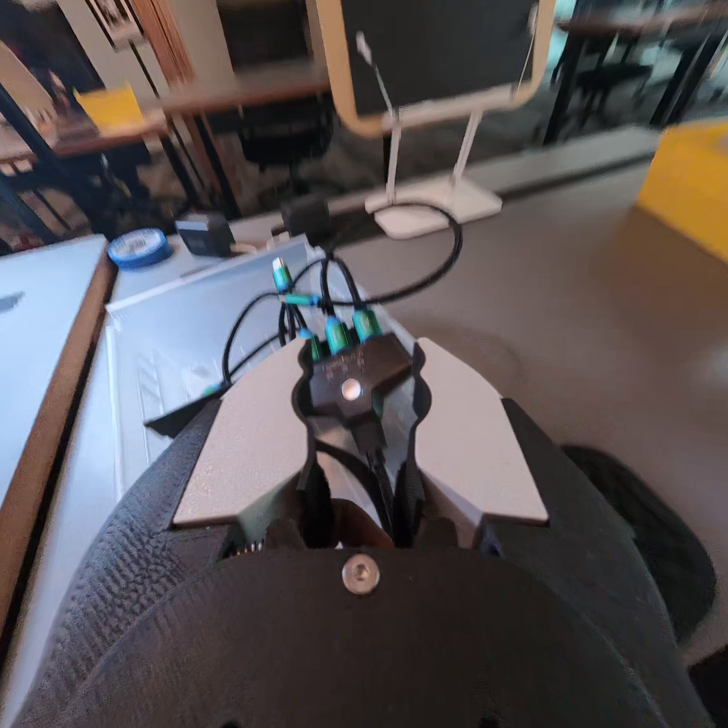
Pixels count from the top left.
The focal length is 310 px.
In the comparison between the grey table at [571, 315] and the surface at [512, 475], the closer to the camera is the surface at [512, 475].
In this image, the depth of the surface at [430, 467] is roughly 71 mm.
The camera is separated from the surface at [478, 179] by 651 mm.
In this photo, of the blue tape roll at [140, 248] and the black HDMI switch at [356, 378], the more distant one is the blue tape roll.
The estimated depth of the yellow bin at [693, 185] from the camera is 435 mm.
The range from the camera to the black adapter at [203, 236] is 502 mm.
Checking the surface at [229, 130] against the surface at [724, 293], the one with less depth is the surface at [724, 293].
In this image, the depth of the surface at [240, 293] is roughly 350 mm.
